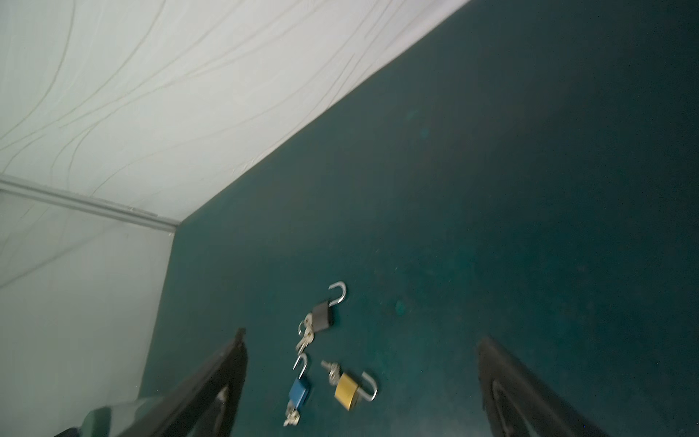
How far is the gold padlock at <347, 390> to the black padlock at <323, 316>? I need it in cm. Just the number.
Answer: 8.5
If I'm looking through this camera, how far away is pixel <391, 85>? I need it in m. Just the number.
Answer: 0.411
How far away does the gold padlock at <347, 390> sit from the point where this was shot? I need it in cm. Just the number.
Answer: 28.1
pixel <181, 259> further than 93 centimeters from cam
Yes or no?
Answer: no
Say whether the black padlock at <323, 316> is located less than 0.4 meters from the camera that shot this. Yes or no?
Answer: yes
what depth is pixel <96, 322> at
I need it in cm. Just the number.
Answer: 61.0
